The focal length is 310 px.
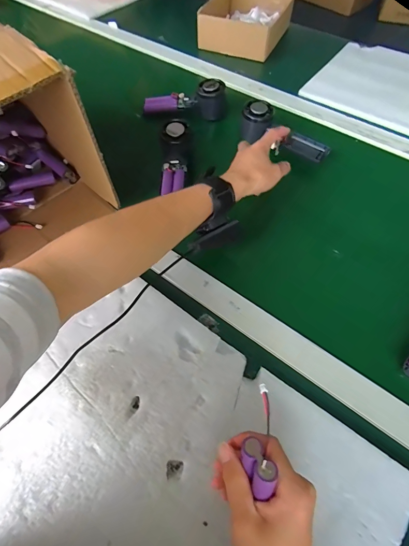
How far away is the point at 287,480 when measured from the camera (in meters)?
0.247

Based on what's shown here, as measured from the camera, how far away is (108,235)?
294mm

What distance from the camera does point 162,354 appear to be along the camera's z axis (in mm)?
366

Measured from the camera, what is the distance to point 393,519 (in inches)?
11.45

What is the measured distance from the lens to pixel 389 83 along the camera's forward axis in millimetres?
659

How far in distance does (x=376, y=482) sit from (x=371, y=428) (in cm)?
5.4

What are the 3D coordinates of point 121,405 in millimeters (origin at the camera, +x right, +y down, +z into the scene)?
(-91, 145, 341)

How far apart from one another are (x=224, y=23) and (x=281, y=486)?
0.847 meters

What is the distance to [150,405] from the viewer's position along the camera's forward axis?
0.340m

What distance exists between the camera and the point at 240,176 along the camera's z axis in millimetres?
386

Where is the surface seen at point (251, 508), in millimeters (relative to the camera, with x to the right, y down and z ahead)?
(37, 183, 247)

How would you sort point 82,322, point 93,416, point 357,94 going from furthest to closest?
point 357,94 → point 82,322 → point 93,416

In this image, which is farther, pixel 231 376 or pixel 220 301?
pixel 220 301

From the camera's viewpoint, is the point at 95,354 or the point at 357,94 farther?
the point at 357,94

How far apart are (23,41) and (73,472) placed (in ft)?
1.428

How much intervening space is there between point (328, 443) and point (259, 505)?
4.43 inches

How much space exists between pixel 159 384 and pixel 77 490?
12.1cm

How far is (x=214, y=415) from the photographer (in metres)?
0.336

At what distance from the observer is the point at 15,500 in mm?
299

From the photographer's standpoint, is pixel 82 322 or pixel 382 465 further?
pixel 82 322

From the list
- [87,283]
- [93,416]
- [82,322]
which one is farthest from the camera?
[82,322]

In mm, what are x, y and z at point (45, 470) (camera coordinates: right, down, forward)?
(-158, 195, 310)

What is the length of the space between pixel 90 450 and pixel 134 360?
0.096 meters
